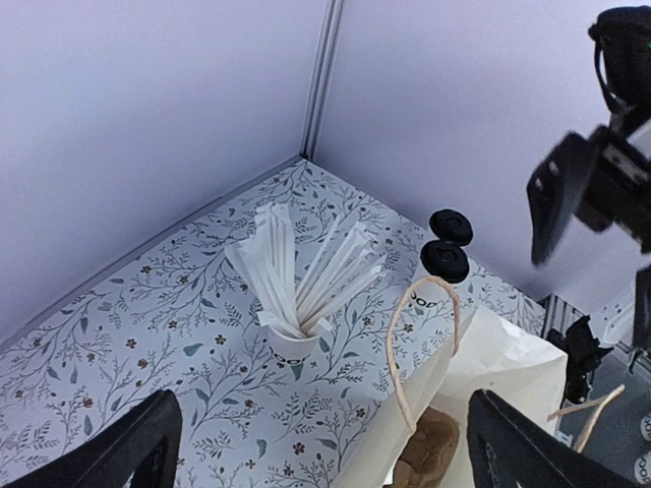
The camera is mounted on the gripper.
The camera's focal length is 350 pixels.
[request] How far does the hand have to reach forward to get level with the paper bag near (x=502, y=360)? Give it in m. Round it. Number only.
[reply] 0.16
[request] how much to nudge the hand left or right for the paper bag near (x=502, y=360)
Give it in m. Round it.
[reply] right: 0.18
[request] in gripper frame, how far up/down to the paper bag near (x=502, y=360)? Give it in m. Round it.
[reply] down: 0.15
